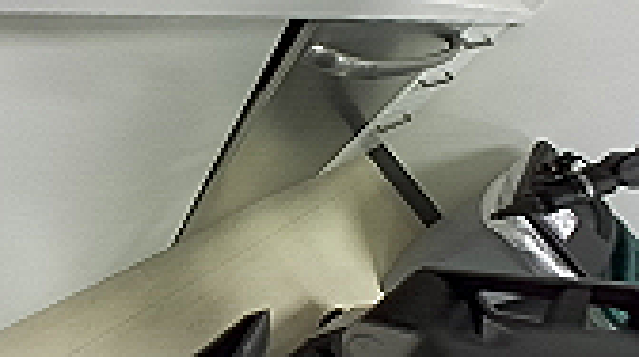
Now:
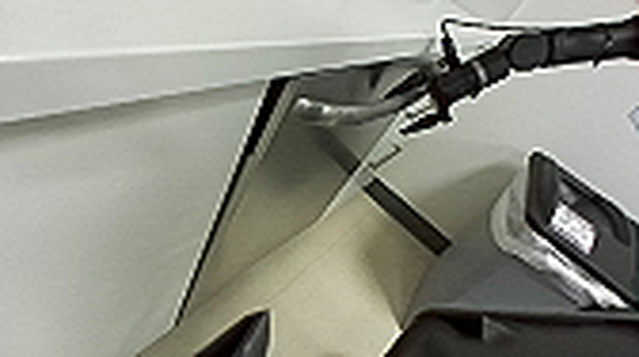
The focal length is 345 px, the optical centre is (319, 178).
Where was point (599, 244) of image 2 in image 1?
[577, 234]
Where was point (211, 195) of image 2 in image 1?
[218, 128]
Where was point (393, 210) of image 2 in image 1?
[393, 177]
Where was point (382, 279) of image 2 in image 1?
[370, 239]
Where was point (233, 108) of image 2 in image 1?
[249, 40]
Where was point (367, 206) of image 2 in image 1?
[368, 170]
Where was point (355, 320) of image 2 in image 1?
[338, 271]
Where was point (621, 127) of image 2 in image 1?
[632, 128]
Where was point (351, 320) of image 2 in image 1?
[335, 271]
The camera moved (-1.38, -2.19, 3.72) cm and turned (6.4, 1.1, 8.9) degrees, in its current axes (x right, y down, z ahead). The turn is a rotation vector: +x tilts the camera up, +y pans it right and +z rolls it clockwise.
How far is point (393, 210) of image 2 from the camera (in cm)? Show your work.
In image 1: (393, 177)
Lens distortion: small
Corrected for the turn = (393, 177) rotated by (-6.4, -1.1, -8.9) degrees = (388, 204)
Shift in y = 204 - 210 = -6 px, too small to triangulate
Estimated depth ≈ 167.3 cm
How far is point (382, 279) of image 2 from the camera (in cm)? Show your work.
In image 1: (370, 239)
Lens distortion: small
Corrected for the turn = (370, 239) rotated by (-6.4, -1.1, -8.9) degrees = (377, 271)
Shift in y = 271 - 279 = -8 px, too small to triangulate
Estimated depth ≈ 138.6 cm
